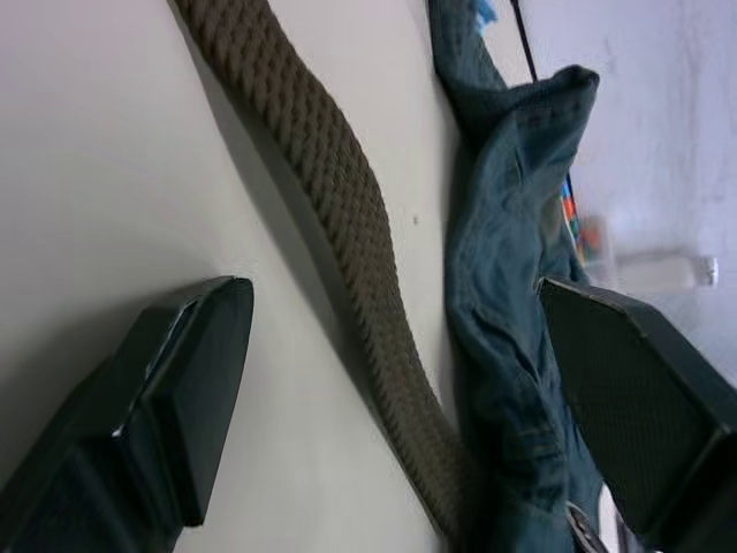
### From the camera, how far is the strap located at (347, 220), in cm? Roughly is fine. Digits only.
12

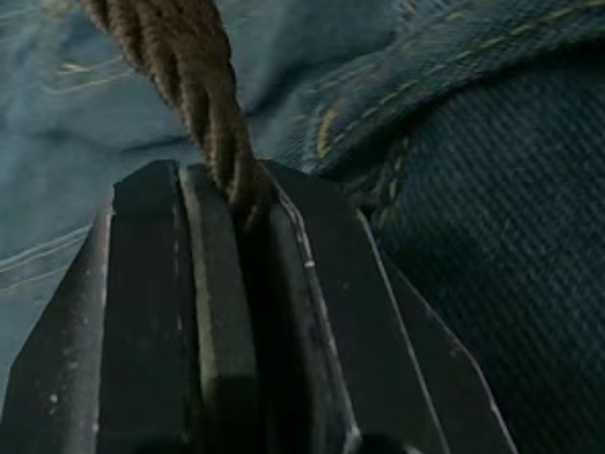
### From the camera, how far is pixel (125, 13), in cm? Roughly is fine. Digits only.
8

